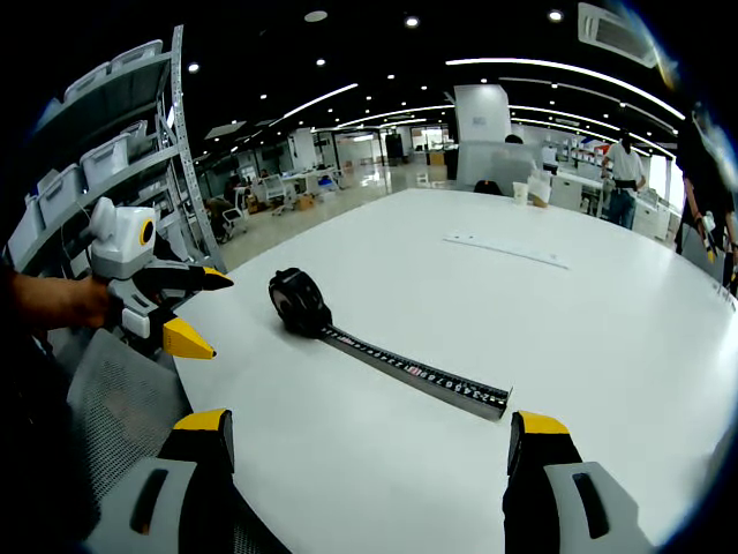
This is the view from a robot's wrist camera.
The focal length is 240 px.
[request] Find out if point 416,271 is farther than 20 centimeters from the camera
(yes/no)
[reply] Yes.
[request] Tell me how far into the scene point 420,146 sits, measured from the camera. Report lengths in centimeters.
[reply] 463.3 centimeters.
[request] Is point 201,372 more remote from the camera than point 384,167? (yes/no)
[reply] No.
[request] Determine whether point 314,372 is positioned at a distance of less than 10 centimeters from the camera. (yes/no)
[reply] No.
